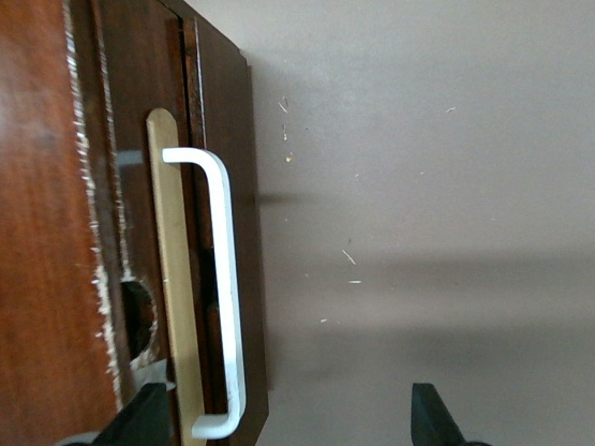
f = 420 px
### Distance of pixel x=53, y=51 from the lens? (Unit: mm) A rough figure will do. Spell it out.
One hundred sixty-six millimetres

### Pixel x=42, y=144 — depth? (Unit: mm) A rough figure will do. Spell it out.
One hundred seventy-two millimetres

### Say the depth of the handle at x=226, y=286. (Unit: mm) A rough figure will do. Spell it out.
Two hundred nineteen millimetres

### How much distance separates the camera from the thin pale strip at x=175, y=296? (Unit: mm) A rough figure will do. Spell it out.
Two hundred nineteen millimetres

